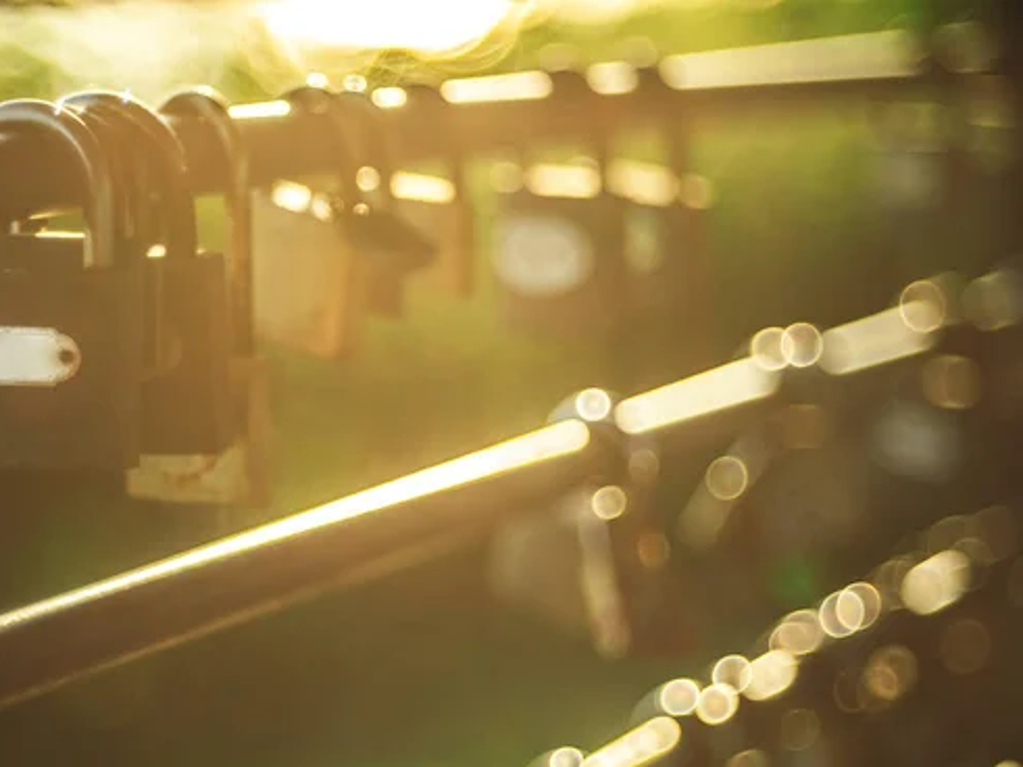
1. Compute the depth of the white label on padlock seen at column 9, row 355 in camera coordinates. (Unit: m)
Close to 0.507 meters.
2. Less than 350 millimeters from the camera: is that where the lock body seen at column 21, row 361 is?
No.
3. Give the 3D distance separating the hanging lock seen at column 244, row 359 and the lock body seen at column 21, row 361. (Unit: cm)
About 8.1 centimeters apart.
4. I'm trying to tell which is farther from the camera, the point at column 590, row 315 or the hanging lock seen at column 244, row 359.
The point at column 590, row 315 is the farther one.
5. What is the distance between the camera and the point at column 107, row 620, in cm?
Close to 44.4 centimeters.
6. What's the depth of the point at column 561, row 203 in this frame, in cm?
It's 79.7 centimeters away.
